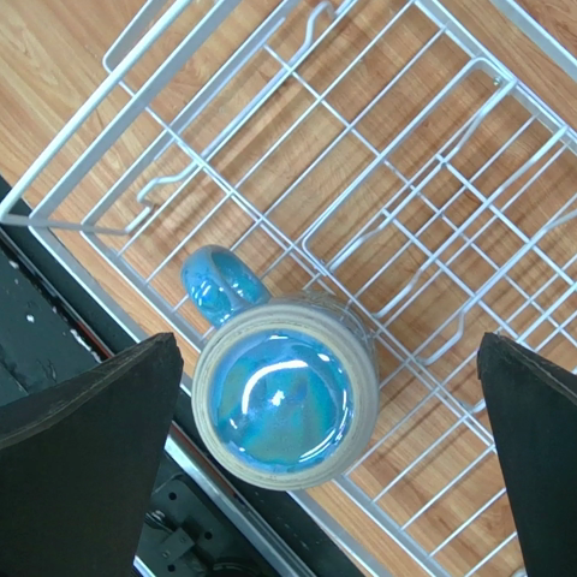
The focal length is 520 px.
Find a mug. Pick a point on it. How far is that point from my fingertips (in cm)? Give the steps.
Where the fingertips would meet: pixel (328, 346), depth ≈ 14.9 cm
Mug: pixel (285, 387), depth ≈ 22.5 cm
Forward = object depth − fingertip depth = 22.5 − 14.9 = 7.6 cm
Right of the fingertips ≈ -1.9 cm
Down from the fingertips ≈ 2.7 cm
Distance = √(forward² + right² + down²) = √(7.6² + (-1.9)² + 2.7²) = 8.3 cm
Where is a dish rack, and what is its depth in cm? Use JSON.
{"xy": [316, 135], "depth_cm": 37.7}
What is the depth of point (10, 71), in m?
0.396
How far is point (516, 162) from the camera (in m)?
0.365
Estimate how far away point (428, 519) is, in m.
0.384
